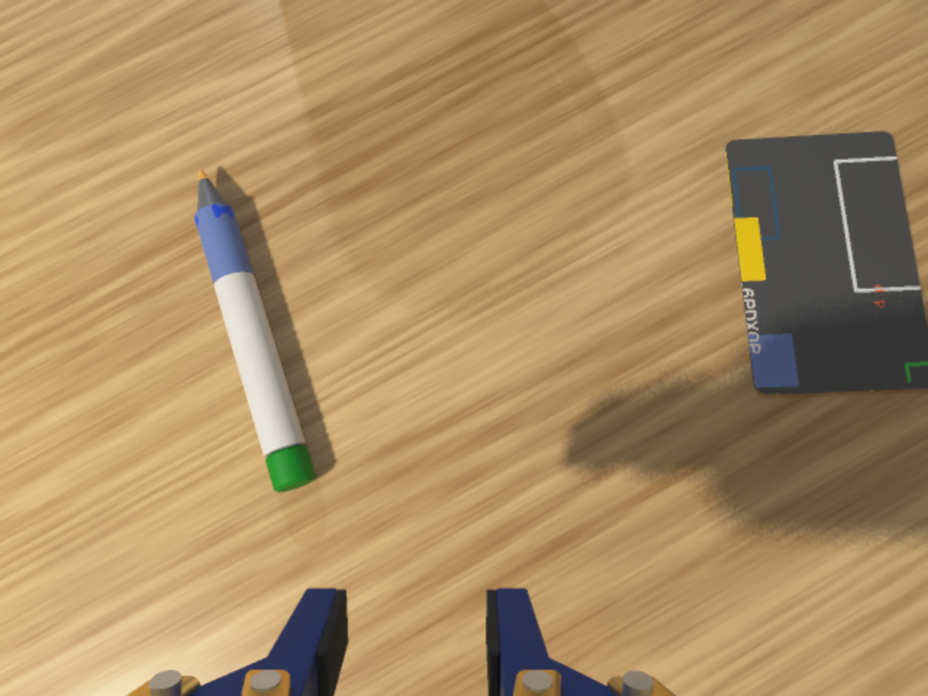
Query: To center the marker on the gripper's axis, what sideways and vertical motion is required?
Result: 5.7 cm left; 3.7 cm up
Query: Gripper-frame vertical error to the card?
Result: 6.0 cm up
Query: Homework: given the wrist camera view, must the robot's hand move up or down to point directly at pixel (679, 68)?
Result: up
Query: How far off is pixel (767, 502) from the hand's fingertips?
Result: around 12.5 cm
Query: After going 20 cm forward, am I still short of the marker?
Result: no
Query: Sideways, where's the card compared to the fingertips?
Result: 12.4 cm right
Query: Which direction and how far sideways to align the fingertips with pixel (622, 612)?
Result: 5.5 cm right
